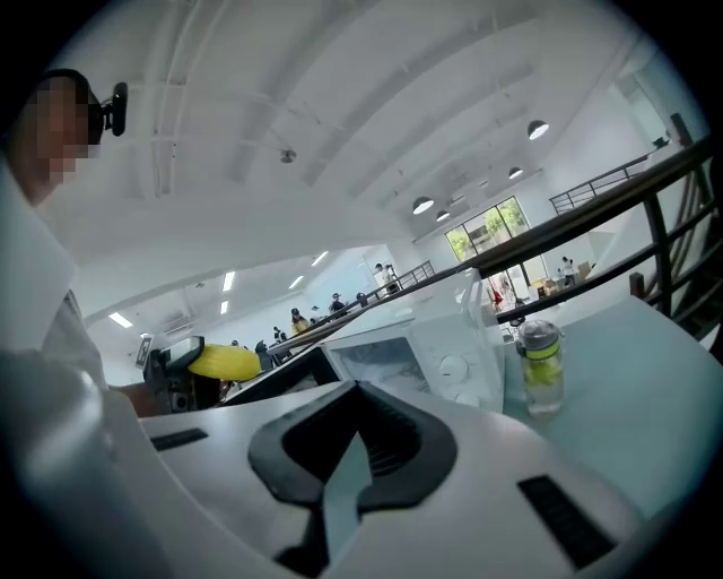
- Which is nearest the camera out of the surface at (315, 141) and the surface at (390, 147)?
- the surface at (315, 141)
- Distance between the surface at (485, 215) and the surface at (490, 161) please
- 2.04 meters
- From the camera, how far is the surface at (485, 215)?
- 5.40 meters
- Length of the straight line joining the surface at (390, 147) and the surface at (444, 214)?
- 3.10 meters
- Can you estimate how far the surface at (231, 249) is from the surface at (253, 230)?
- 0.48 meters
